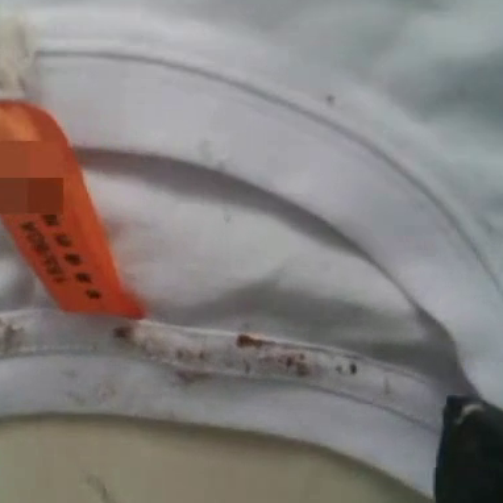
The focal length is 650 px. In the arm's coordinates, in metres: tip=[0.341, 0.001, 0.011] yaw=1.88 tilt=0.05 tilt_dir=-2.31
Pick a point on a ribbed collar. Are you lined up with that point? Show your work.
Ribbed collar: pixel (196, 378)
Going straight down, the gripper lands at: (191, 359)
Error right in the picture ≈ 0.002 m
Error up in the picture ≈ -0.005 m
Picture right, in the arm's axes = (cos(yaw), sin(yaw)) = (cos(1.88), sin(1.88)) = (-0.304, 0.953)
Picture up, in the arm's axes = (-sin(yaw), cos(yaw)) = (-0.953, -0.304)
Move = error right × picture right + error up × picture up = 0.002 × (-0.304, 0.953) + (-0.005) × (-0.953, -0.304) = (0.004, 0.003) m
Goal = tip + move = (0.341, 0.001) + (0.004, 0.003) = (0.345, 0.004) m
Distance to move = √(0.004² + 0.003²) = 0.005 m
Lined up (within 0.02 m)? 0.005 < 0.02, so yes
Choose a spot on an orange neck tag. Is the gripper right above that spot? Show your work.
Orange neck tag: pixel (44, 206)
Going straight down, the gripper lands at: (191, 359)
Error right in the picture ≈ -0.028 m
Error up in the picture ≈ 0.039 m
Picture right, in the arm's axes = (cos(yaw), sin(yaw)) = (cos(1.88), sin(1.88)) = (-0.304, 0.953)
Picture up, in the arm's axes = (-sin(yaw), cos(yaw)) = (-0.953, -0.304)
Move = error right × picture right + error up × picture up = -0.028 × (-0.304, 0.953) + 0.039 × (-0.953, -0.304) = (-0.029, -0.039) m
Goal = tip + move = (0.341, 0.001) + (-0.029, -0.039) = (0.312, -0.038) m
Distance to move = √((-0.029)² + (-0.039)²) = 0.049 m
Lined up (within 0.02 m)? 0.049 ≥ 0.02, so no
